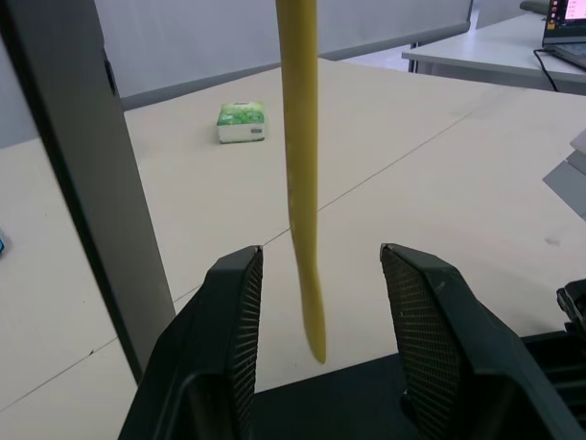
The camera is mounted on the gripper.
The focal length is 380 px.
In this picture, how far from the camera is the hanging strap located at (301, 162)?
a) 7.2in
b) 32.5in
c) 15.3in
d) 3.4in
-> d
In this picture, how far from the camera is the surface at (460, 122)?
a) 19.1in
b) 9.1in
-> a
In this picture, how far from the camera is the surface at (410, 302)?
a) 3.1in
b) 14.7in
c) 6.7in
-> a
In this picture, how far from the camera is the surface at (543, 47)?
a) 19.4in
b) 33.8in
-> b
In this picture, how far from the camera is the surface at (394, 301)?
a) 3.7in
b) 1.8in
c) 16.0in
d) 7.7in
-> a
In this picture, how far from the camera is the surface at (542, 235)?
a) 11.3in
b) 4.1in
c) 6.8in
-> a
